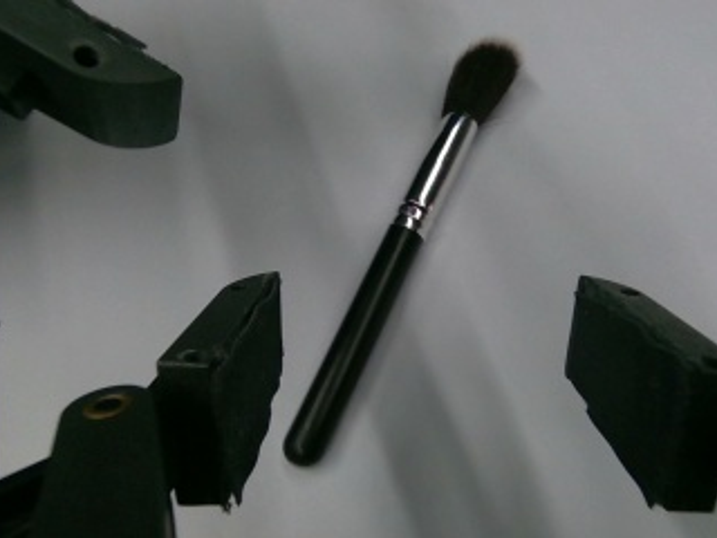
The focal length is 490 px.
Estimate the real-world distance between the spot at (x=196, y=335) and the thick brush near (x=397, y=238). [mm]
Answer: Somewhere around 89 mm.
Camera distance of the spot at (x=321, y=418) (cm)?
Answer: Close to 14 cm.
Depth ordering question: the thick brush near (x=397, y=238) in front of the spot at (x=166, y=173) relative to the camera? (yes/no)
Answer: yes
